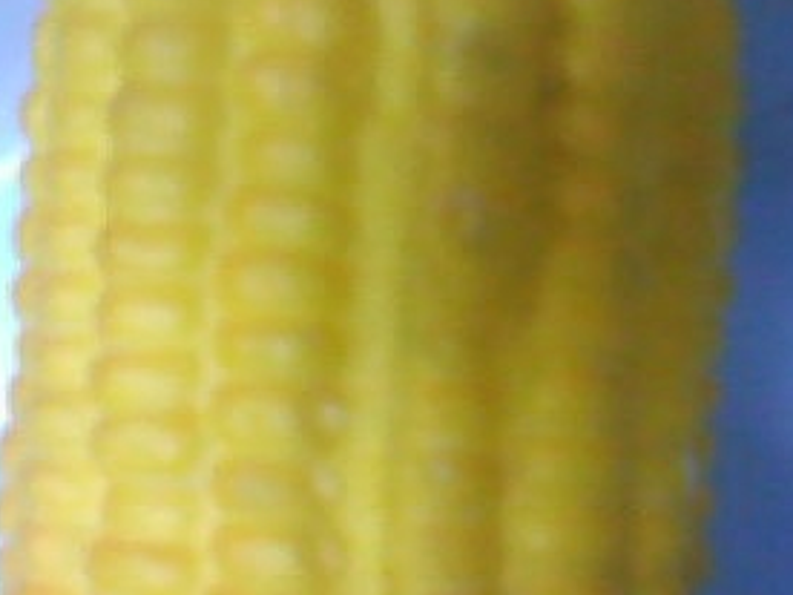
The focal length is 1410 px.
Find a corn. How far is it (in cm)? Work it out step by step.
Pixel: (380, 107)
Opposite edges: (8, 435), (701, 488)
Apparent size = √((701 − 8)² + (488 − 435)²) = 695 px
Actual size ≈ 4.6 cm
Distance = focal length × actual size ÷ apparent size = 1410 × 4.6 ÷ 695 = 9.3 cm
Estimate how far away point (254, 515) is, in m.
0.086
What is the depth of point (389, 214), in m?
0.085
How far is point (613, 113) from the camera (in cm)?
8.7
